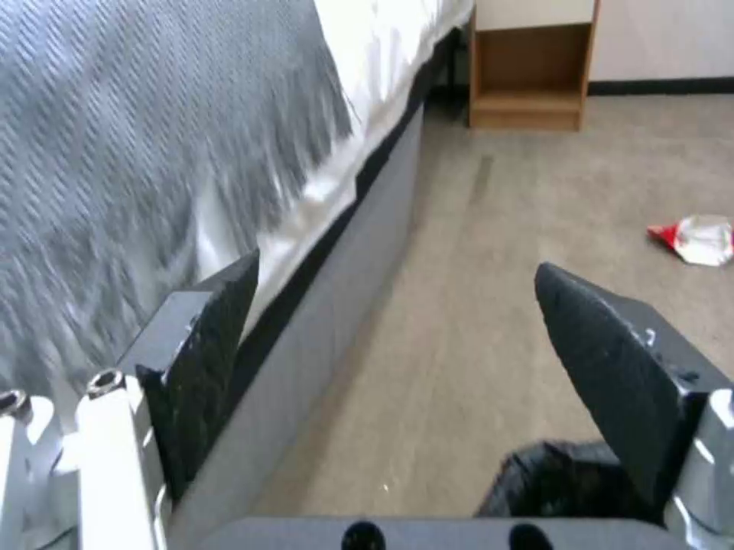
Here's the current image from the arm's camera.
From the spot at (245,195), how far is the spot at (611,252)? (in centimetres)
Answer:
It comes to 87.7 centimetres.
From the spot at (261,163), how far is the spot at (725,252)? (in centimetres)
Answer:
It comes to 97.3 centimetres.
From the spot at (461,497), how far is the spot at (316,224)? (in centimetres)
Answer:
It comes to 36.6 centimetres.
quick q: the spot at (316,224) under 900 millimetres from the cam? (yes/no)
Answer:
yes
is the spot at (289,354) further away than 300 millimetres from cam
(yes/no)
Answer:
yes
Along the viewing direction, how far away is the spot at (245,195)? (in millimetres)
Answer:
I'd say 342 millimetres.
